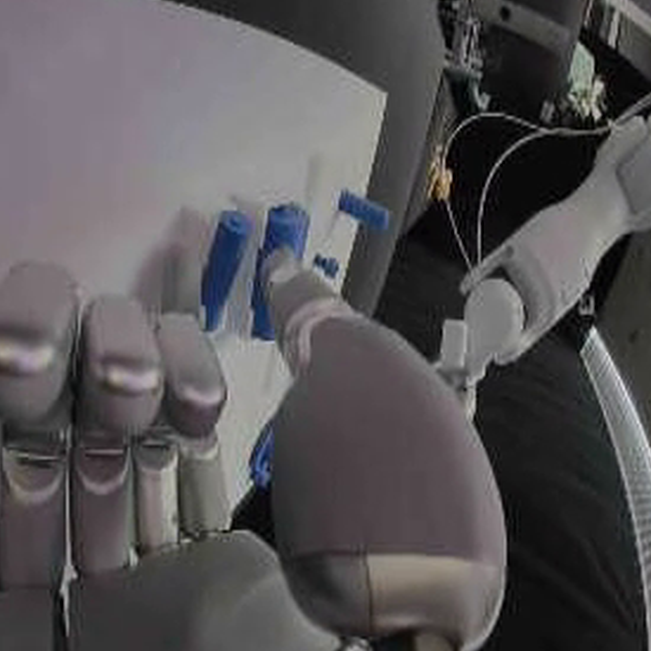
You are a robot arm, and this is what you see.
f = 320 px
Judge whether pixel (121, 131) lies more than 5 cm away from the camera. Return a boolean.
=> true
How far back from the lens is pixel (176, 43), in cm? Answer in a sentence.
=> Looking through the camera, pixel (176, 43) is about 9.2 cm away.
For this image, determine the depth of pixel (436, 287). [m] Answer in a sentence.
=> In camera coordinates, pixel (436, 287) has a depth of 2.258 m.
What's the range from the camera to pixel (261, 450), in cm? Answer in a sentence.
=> Pixel (261, 450) sits 33.1 cm from the camera.
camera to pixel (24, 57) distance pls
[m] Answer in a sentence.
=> The estimated depth of pixel (24, 57) from the camera is 0.047 m.
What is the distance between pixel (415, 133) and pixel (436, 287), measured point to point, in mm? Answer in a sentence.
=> Pixel (415, 133) and pixel (436, 287) are 1821 mm apart.
